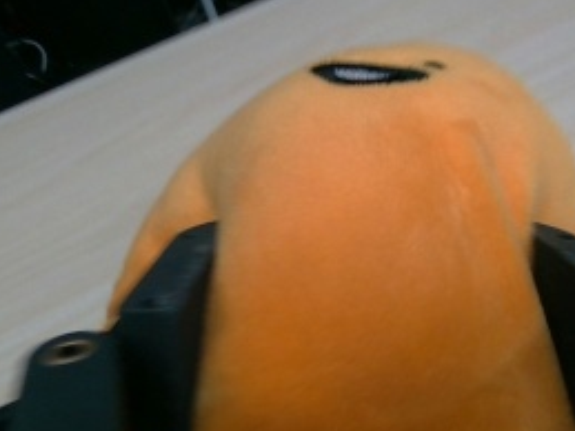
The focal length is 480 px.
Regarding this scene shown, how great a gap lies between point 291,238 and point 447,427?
0.042 m

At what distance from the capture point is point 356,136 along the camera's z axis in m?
0.096

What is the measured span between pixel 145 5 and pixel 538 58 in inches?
59.80

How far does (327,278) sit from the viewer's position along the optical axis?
8.4cm

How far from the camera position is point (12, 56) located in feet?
4.427

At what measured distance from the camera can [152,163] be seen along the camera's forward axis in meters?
0.291

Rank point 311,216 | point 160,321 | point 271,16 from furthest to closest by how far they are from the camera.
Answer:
point 271,16 → point 311,216 → point 160,321

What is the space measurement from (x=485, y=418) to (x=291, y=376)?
33mm

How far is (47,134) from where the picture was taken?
349 millimetres

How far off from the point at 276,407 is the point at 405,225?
3.9 centimetres

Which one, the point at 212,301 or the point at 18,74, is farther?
the point at 18,74

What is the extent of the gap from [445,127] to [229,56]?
28.8 centimetres

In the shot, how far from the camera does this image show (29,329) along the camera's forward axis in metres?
0.226

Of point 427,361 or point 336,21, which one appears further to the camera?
point 336,21

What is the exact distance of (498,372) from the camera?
0.078 meters

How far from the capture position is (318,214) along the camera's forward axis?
0.089m

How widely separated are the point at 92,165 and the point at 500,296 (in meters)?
0.276

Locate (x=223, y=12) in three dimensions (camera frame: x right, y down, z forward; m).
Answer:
(-0.274, -0.884, 2.136)

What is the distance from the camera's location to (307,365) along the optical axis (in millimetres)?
80

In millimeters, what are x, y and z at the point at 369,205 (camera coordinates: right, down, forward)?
(15, -2, 89)

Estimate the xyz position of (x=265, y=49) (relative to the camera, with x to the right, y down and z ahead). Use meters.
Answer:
(-0.015, -0.119, 0.351)

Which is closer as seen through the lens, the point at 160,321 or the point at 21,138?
the point at 160,321

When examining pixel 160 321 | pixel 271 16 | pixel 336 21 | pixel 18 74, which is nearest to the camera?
pixel 160 321
